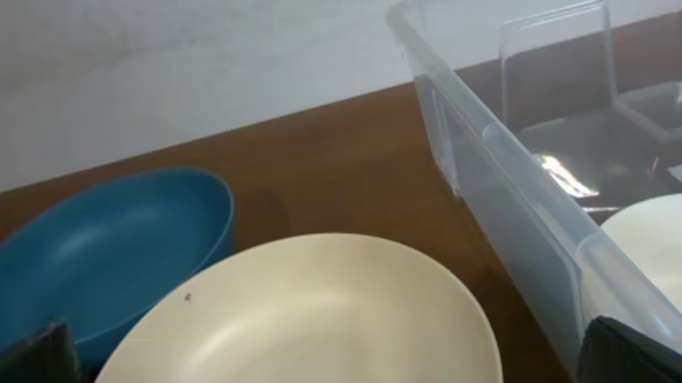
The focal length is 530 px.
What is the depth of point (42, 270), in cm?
43.1
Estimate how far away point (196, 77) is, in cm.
58.7
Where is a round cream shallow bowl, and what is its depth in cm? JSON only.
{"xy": [318, 351], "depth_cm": 31.3}
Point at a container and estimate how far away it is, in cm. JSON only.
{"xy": [634, 67], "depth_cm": 46.5}
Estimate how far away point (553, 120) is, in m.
0.473
